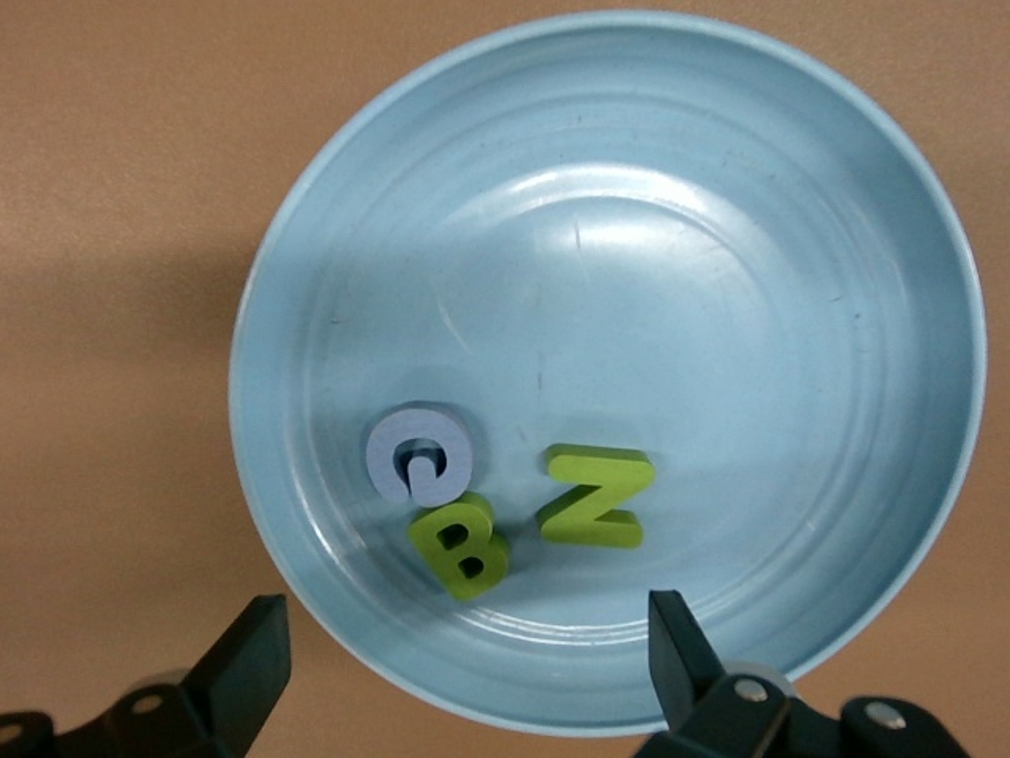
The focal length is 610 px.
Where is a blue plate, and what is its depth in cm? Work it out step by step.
Pixel: (789, 239)
Opposite edges: (248, 504), (965, 237)
Apparent size = sqrt((965 - 248)^2 + (504 - 237)^2) = 765 px
Physical size: about 19.4 cm
Depth = focal length * physical size / apparent size = 610 * 19.4 / 765 = 15.5 cm
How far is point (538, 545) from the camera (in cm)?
19.1
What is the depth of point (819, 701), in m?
0.214
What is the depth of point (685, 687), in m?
0.116
